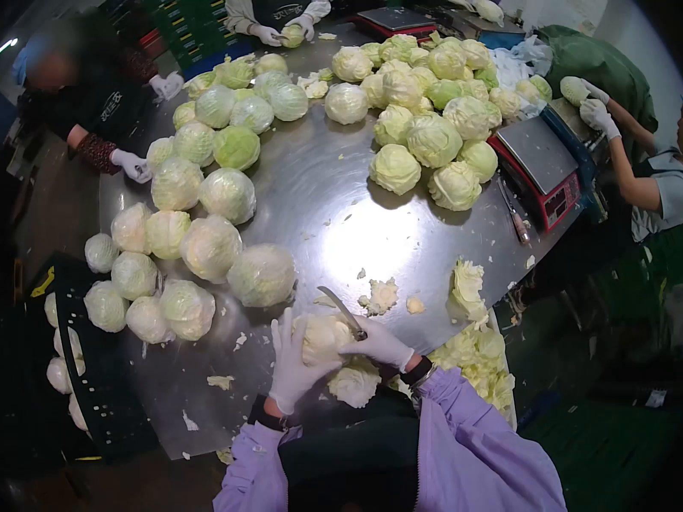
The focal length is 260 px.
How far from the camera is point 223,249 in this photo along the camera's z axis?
19.18 inches

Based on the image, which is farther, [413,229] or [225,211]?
[413,229]

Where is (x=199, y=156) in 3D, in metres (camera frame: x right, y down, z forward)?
(-0.380, -0.270, 0.597)

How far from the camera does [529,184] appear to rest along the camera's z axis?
572mm

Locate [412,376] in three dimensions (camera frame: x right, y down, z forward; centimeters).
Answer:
(12.2, 20.1, 39.7)

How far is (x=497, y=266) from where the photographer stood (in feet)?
1.91

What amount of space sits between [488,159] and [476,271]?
278 mm

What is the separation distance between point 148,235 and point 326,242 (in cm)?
44.1

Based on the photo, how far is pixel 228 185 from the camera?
0.53 m

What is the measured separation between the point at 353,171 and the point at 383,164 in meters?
0.13

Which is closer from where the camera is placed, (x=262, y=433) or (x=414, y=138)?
(x=262, y=433)

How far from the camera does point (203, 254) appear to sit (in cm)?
47.4

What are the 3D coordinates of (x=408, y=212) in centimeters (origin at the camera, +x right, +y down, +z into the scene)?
(16.5, -10.6, 62.4)

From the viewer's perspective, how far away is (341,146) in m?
0.68

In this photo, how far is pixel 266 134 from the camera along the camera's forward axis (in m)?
0.71

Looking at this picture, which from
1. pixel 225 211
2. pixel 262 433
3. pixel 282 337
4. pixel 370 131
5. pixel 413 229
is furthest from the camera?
pixel 370 131

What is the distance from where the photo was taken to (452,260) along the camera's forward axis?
1.925 feet

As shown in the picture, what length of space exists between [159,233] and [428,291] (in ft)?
2.11

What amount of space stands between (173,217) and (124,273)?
0.19 m

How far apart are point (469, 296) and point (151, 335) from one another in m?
0.75

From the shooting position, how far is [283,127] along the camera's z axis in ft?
2.35

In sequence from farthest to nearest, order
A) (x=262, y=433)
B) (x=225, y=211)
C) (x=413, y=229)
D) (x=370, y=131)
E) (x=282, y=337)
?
(x=370, y=131) → (x=413, y=229) → (x=225, y=211) → (x=282, y=337) → (x=262, y=433)

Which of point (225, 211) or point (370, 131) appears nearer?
point (225, 211)
